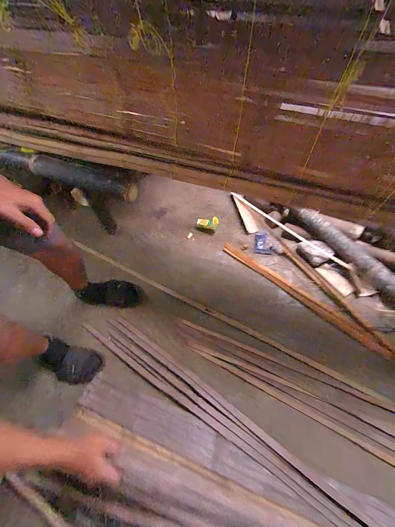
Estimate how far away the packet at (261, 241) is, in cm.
109.0
